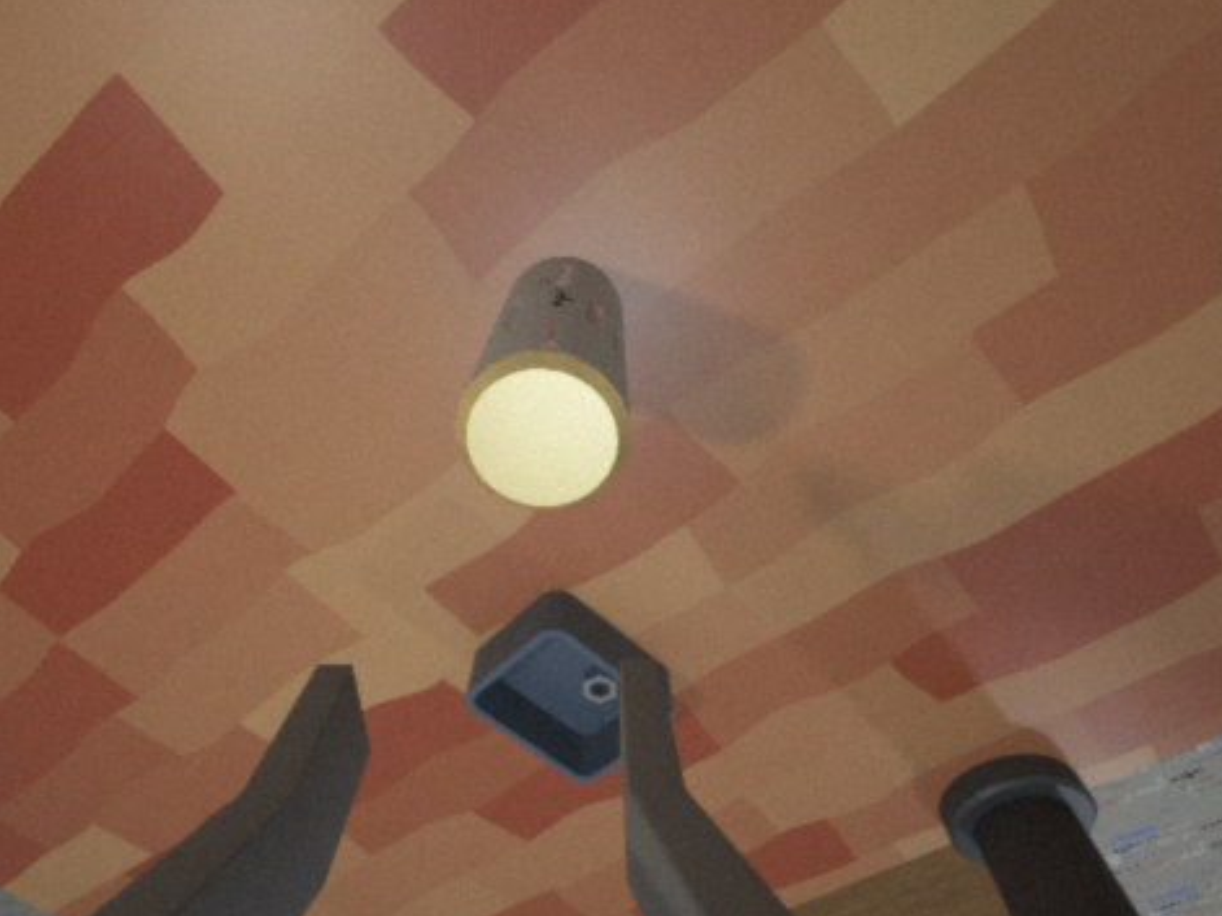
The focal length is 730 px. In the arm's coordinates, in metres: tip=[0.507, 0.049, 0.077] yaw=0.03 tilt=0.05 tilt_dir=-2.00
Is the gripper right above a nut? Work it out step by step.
Nut: pixel (598, 691)
Spot straight below the gripper: (533, 476)
Gap right in the image: about 0.014 m
Gap up in the image: about -0.215 m
Image right, in the arm's axes = (cos(yaw), sin(yaw)) = (cos(0.03), sin(0.03)) = (1.000, 0.030)
Image up, in the arm's axes = (-sin(yaw), cos(yaw)) = (-0.030, 1.000)
Move = gap right * image right + gap up * image up = 0.014 * (1.000, 0.030) + (-0.215) * (-0.030, 1.000) = (0.020, -0.215) m
Goal = tip + move = (0.507, 0.049) + (0.020, -0.215) = (0.527, -0.166) m
Distance to move = sqrt(0.020^2 + (-0.215)^2) = 0.216 m
Lined up (within 0.02 m)? 0.216 >= 0.02, so no
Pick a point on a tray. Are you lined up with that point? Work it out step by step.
Tray: pixel (556, 683)
Spot straight below the gripper: (533, 476)
Gap right in the image: about -0.011 m (as if seen from straight overhead; perspective puts the point's pixel right of the landing spot)
Gap up in the image: about -0.214 m
Image right, in the arm's axes = (cos(yaw), sin(yaw)) = (cos(0.03), sin(0.03)) = (1.000, 0.030)
Image up, in the arm's axes = (-sin(yaw), cos(yaw)) = (-0.030, 1.000)
Move = gap right * image right + gap up * image up = -0.011 * (1.000, 0.030) + (-0.214) * (-0.030, 1.000) = (-0.005, -0.214) m
Goal = tip + move = (0.507, 0.049) + (-0.005, -0.214) = (0.502, -0.165) m
Distance to move = sqrt((-0.005)^2 + (-0.214)^2) = 0.214 m
Lined up (within 0.02 m)? 0.214 >= 0.02, so no
